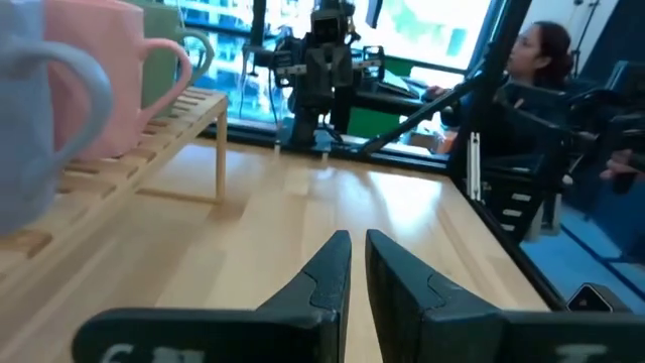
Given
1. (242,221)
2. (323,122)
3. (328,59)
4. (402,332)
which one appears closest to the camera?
(402,332)

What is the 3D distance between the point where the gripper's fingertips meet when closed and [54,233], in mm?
151

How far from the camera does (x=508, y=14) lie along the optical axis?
62.4 centimetres

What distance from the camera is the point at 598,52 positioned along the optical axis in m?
2.580

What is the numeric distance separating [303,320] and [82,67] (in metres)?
0.152

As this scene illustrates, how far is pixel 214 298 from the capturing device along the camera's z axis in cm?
34.6

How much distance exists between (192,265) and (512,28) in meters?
0.705

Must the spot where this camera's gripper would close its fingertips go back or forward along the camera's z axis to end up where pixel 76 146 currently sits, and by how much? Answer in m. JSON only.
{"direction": "forward", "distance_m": 0.042}

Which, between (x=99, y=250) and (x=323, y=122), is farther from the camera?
(x=323, y=122)

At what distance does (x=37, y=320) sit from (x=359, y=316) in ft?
1.005

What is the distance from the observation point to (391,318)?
2.99 inches

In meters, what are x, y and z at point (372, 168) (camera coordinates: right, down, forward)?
(0.106, -0.036, 0.741)

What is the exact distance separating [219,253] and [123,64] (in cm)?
26.1

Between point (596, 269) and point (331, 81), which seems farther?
point (596, 269)

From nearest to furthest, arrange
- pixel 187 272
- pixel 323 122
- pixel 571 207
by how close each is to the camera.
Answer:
pixel 187 272 → pixel 323 122 → pixel 571 207

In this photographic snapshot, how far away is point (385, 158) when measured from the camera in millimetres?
764

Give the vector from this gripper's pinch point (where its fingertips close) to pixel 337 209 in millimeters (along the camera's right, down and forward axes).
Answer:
(10, 23, 447)

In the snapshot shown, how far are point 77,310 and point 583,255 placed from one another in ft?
9.327

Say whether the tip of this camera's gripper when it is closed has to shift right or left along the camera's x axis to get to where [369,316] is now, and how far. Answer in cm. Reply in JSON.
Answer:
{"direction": "right", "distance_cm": 3.9}

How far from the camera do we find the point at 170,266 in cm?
37.6

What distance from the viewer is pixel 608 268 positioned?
2161 mm

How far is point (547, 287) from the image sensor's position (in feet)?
1.483

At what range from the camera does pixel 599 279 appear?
2016mm

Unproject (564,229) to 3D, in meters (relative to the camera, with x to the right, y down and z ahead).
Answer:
(1.922, 0.359, 2.591)

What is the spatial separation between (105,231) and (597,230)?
336.9cm

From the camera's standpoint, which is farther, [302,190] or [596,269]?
[596,269]

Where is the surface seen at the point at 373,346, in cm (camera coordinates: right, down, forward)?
(4.9, 16.4, 32.9)
